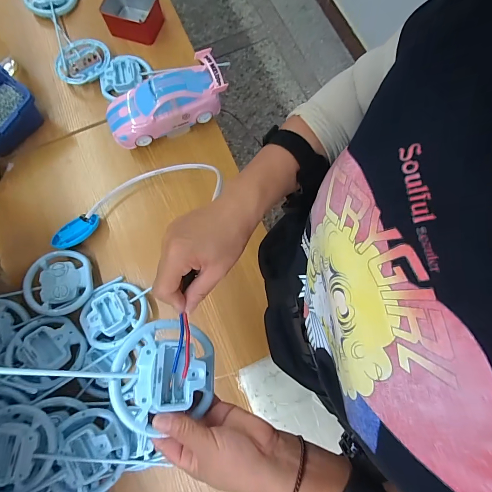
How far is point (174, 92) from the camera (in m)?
0.49
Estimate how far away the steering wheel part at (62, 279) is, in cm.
50.4
